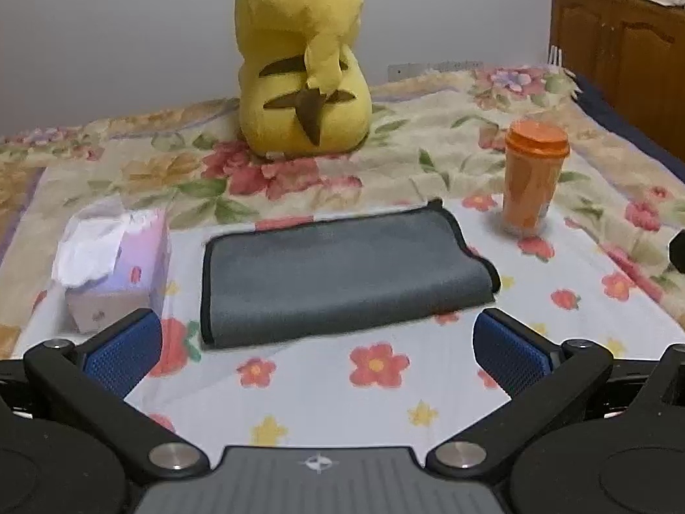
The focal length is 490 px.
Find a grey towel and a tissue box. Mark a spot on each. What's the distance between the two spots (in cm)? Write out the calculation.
Grey towel: at (342, 271), depth ≈ 52.4 cm
Tissue box: at (118, 264), depth ≈ 45.9 cm
Offset in the image plane ≈ 22.9 cm
Depth offset = 52.4 - 45.9 = 6.5 cm
Distance = √(offset in the image plane² + depth offset²) = √(22.9² + 6.5²) = 23.8 cm
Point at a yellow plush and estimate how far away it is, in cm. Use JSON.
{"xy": [304, 43], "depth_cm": 76.4}
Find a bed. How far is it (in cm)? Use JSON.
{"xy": [447, 401], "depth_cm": 37.8}
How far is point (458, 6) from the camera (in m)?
1.808
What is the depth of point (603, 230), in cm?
60.6
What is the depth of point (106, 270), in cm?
44.8
